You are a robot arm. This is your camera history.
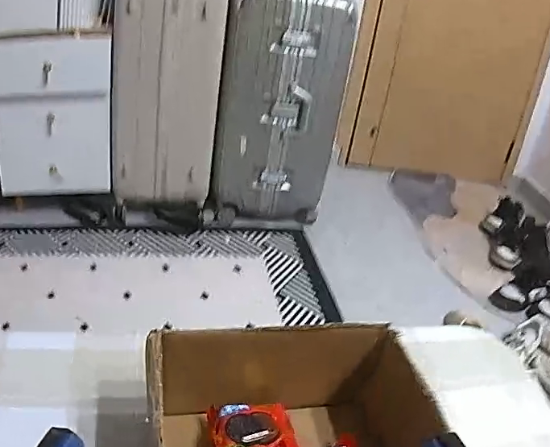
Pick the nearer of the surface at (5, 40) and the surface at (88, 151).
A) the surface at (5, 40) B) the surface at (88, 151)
A)
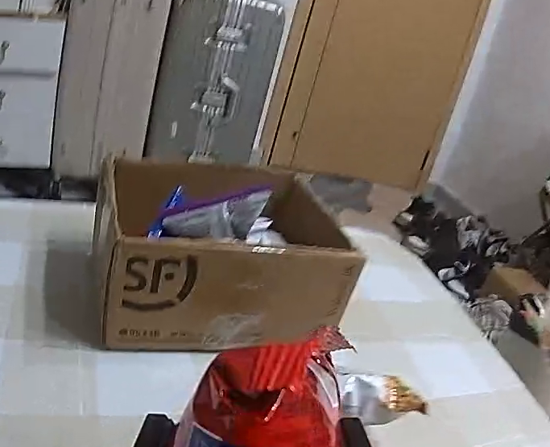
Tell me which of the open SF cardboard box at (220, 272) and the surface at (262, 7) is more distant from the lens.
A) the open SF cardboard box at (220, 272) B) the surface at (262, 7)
B)
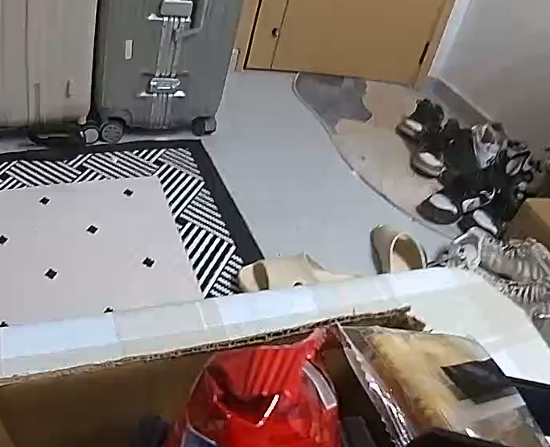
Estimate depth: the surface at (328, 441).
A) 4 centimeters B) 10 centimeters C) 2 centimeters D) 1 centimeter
B)
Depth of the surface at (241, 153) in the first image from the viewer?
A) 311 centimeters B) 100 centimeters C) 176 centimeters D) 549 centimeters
C)
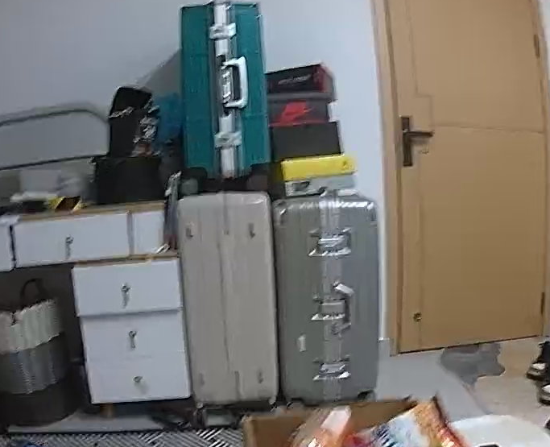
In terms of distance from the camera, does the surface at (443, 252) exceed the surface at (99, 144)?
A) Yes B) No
A)
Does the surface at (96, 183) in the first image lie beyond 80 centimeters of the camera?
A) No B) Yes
B)
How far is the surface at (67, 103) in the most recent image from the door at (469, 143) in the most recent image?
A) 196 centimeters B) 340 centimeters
A)
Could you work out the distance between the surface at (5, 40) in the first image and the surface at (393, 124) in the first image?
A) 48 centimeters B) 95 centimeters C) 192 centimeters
C)
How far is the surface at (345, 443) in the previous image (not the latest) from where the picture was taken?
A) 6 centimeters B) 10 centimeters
B)
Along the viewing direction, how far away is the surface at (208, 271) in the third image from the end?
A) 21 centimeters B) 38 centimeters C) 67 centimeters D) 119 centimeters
B)
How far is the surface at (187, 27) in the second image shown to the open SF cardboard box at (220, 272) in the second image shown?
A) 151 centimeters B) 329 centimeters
A)
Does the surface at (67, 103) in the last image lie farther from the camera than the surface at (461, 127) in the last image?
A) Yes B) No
B)
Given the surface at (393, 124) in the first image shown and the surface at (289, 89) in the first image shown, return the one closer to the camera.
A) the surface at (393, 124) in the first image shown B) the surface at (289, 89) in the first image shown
B)
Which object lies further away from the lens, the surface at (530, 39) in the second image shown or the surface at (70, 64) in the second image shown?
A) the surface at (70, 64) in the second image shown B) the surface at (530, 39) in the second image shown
B)
